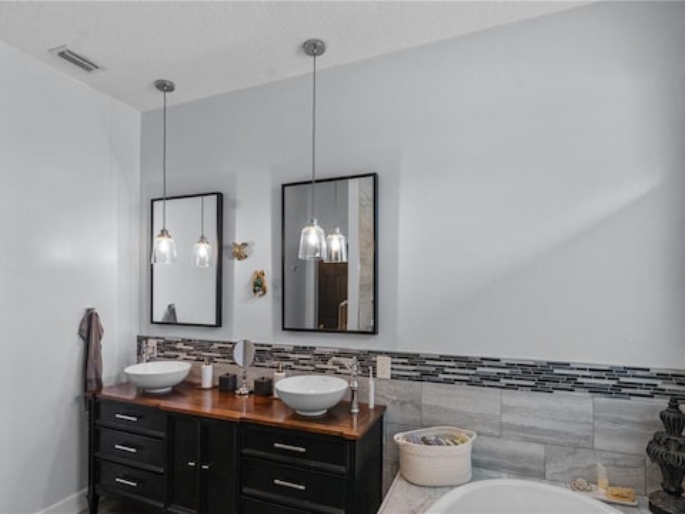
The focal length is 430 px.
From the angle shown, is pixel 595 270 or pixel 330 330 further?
pixel 330 330

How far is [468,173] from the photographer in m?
2.37

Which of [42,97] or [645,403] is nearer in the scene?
[645,403]

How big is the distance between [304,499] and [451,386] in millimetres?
961

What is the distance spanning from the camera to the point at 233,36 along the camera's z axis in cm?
241

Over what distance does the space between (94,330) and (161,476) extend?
1085mm

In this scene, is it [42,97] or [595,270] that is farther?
[42,97]

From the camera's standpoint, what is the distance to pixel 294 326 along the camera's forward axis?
2756 mm

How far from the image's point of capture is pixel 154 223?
3.27m

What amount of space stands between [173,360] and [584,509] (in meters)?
2.65

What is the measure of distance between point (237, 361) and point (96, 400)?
0.94m

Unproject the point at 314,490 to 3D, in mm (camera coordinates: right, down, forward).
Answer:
(-140, 1169, 2131)

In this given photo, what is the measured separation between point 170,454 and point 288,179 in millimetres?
1830

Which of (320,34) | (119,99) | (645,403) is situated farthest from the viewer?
(119,99)

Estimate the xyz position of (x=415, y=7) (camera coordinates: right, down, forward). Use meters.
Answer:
(0.37, -1.27, 2.18)

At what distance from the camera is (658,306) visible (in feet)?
6.59

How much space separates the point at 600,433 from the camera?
2064mm

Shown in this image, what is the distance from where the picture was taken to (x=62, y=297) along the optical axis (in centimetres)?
278

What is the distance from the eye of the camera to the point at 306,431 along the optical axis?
215 centimetres

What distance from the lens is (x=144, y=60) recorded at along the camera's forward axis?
266cm

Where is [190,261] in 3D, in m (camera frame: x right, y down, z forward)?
(-1.12, 0.04, 3.12)

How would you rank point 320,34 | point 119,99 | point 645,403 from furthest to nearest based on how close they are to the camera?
point 119,99 → point 320,34 → point 645,403

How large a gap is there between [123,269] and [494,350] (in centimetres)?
271
